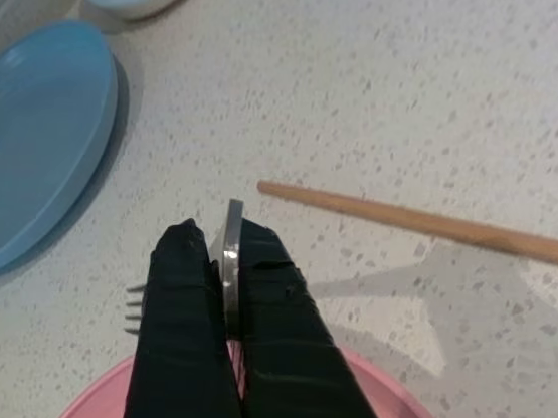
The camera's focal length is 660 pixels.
Input: I need the depth offset of the spot at 137,75 relative to the chopsticks at 527,245, please. I need it in millimetres. Return JSON.
Output: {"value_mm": 195}
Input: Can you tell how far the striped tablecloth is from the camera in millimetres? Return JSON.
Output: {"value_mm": null}
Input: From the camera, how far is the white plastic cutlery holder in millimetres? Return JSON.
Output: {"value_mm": null}
Input: Checking: how far is the spot at 489,93 from the spot at 204,140 in millimetres? Return JSON.
Output: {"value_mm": 149}
Input: Quick one: depth of the light blue plate in millimetres? Return JSON.
Output: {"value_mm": 476}
